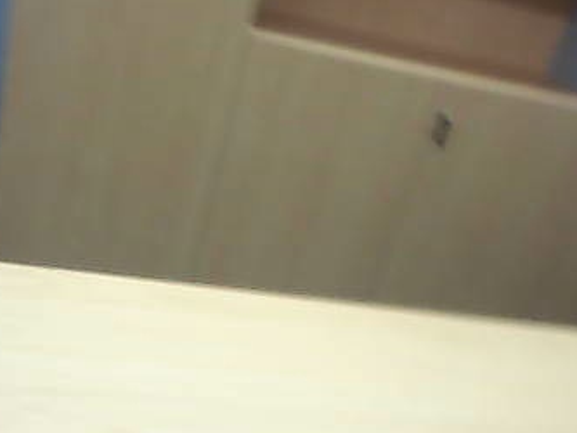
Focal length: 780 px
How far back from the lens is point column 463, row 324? 780 millimeters
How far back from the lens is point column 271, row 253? 2080 millimeters
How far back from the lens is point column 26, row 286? 654 millimeters
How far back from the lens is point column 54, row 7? 1723 millimeters
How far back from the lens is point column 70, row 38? 1754 millimeters
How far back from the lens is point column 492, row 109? 2008 millimeters
